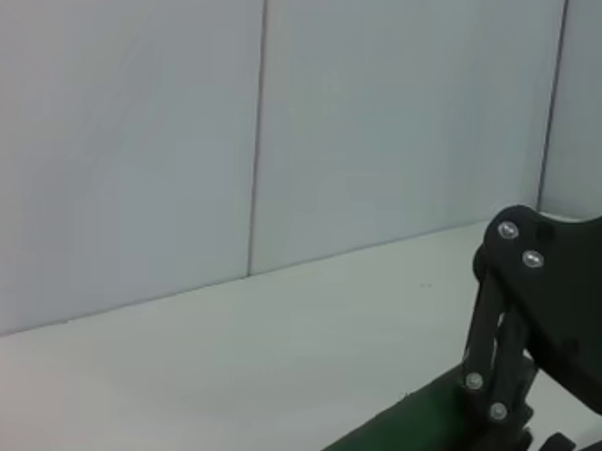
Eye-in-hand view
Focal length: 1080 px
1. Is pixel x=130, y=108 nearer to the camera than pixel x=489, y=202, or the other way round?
Should be pixel x=130, y=108.
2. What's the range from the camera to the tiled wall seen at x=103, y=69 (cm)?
Roughly 53.7 centimetres.
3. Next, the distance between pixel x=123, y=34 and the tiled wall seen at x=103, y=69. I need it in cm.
About 2.0 centimetres apart.
